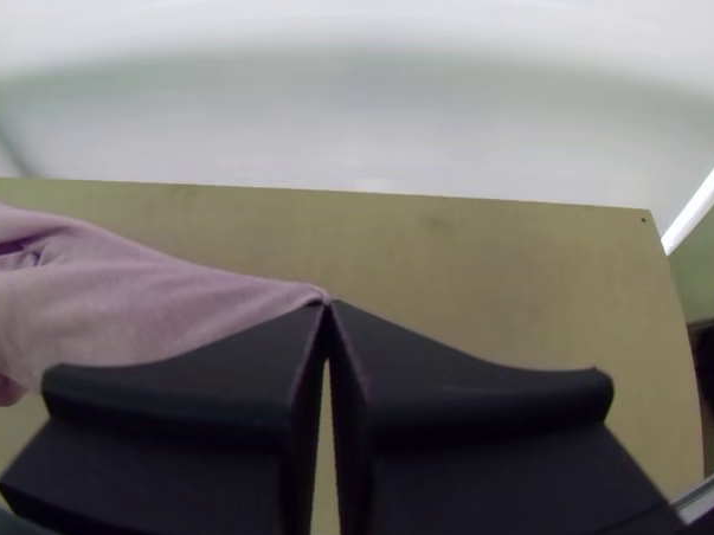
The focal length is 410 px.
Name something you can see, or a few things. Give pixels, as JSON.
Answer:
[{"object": "shirt", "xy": [82, 302]}]

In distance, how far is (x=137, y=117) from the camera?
48.3cm

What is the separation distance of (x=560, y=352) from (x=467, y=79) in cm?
31.7

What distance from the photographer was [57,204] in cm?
45.5

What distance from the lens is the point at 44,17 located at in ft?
1.06

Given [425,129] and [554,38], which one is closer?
[554,38]

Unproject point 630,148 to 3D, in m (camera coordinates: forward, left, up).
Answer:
(0.492, -0.416, 0.159)

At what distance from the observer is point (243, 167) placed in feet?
1.85

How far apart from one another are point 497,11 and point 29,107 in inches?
26.92

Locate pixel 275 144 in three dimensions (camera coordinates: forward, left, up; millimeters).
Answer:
(524, 110, 164)

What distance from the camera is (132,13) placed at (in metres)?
0.34

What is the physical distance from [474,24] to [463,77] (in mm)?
70

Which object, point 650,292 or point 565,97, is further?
point 565,97

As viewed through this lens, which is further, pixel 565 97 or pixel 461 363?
pixel 565 97

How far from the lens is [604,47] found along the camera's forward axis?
14.18 inches

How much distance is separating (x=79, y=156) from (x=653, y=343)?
862 millimetres

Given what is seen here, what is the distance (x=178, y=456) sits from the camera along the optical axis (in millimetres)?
39

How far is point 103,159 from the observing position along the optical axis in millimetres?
557
